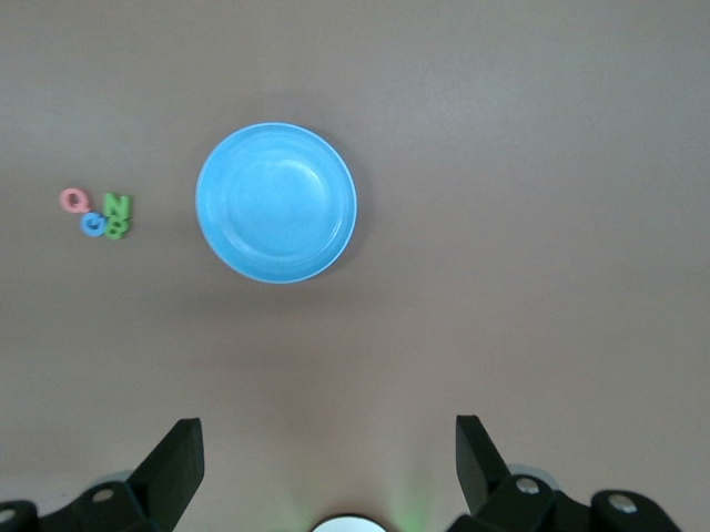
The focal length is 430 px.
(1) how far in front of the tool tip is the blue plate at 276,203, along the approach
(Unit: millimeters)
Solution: 400 millimeters
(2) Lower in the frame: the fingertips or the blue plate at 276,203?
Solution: the fingertips
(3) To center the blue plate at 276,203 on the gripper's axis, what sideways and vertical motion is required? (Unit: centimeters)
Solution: 8.8 centimeters to the left / 9.7 centimeters up
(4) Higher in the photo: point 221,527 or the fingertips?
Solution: the fingertips
